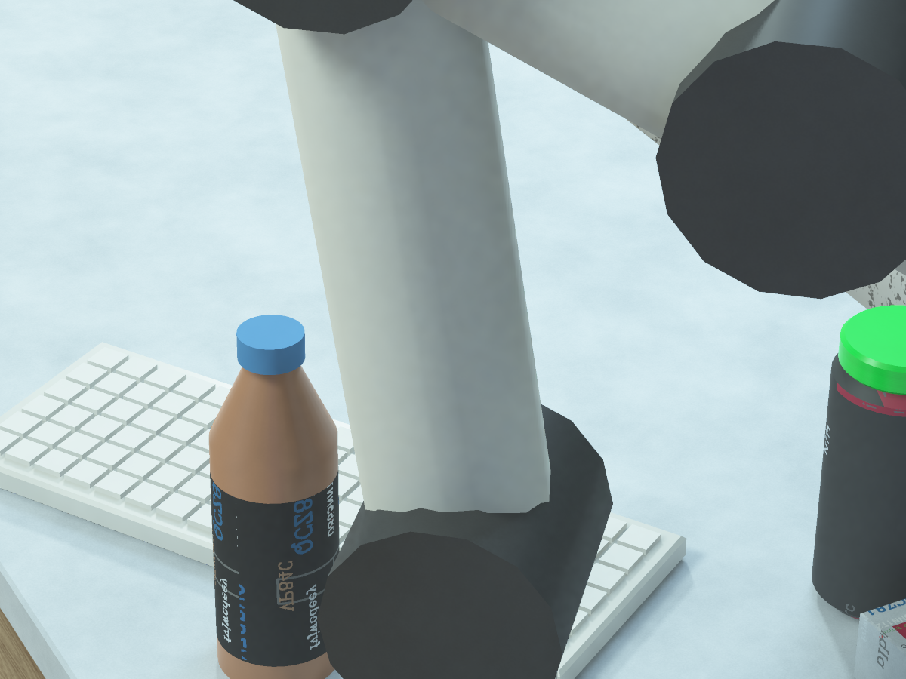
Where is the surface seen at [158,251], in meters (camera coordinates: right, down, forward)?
(-0.173, -0.052, 1.652)

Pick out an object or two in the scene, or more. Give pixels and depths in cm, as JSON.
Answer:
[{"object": "bottle", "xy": [272, 508], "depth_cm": 124.4}]

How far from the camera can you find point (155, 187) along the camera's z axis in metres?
1.721

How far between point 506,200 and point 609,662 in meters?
0.341

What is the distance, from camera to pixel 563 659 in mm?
1298

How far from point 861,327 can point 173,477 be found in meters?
0.359

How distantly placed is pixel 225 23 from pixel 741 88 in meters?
1.026

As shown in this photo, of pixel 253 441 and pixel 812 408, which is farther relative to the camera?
pixel 812 408

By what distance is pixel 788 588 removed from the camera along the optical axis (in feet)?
4.501

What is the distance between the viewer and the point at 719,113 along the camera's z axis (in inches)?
37.35

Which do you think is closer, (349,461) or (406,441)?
(406,441)

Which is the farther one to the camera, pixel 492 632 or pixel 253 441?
pixel 253 441

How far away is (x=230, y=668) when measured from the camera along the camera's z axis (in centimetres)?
130.2

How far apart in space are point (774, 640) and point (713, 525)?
97 mm

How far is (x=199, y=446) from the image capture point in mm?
1443

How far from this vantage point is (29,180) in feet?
5.665

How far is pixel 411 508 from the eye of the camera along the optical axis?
108.6 centimetres

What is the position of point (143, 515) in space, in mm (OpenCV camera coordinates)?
(-154, 88, 1394)
